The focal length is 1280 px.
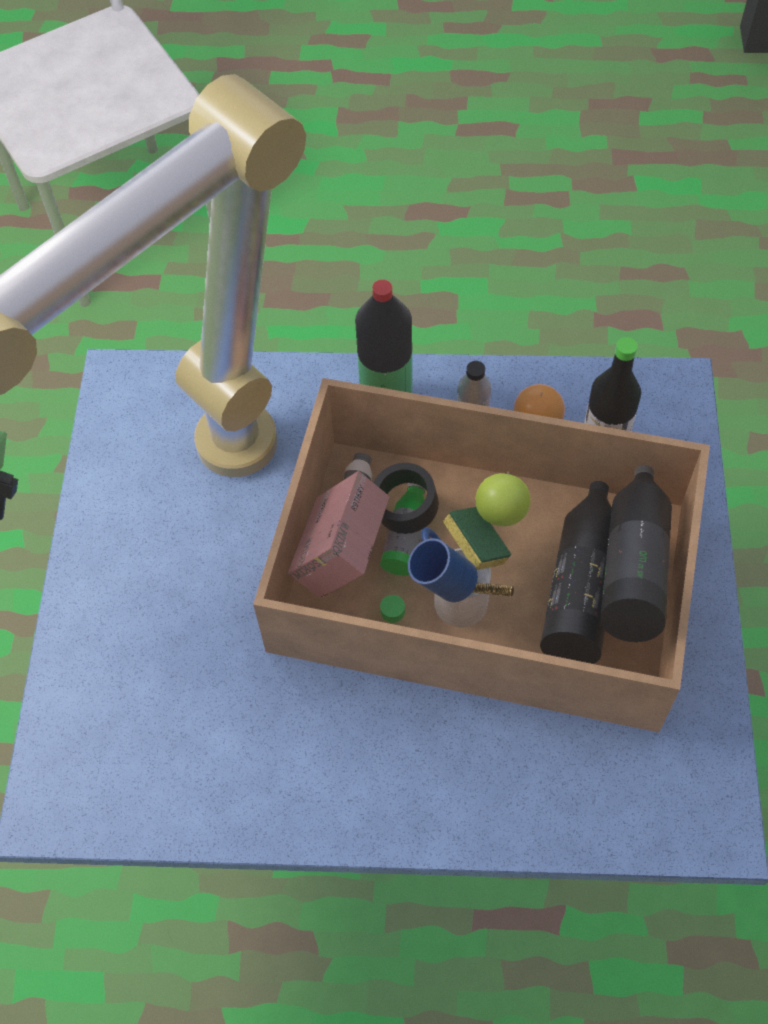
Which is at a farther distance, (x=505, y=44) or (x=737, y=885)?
(x=505, y=44)

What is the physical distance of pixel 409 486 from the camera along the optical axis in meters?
2.04

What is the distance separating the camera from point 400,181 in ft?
11.10

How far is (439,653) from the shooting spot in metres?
1.80

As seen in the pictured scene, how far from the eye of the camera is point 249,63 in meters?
3.62

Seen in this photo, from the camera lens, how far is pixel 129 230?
1.56 metres

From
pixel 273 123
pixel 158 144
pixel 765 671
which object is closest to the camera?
pixel 273 123

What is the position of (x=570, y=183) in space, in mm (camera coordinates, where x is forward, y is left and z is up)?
(3366, -492, 866)

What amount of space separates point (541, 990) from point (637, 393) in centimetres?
116.3

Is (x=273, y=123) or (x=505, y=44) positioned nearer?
(x=273, y=123)

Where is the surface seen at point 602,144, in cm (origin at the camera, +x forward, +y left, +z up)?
(343.3, -58.8, 98.8)

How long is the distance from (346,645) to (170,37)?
246.7 cm

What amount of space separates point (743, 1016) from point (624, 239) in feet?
6.13

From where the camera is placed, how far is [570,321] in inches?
123.71

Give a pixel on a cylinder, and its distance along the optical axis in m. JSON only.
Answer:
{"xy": [392, 608], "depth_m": 1.956}

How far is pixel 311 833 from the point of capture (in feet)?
5.94

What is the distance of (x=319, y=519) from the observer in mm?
1910

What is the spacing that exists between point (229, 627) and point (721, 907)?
1157mm
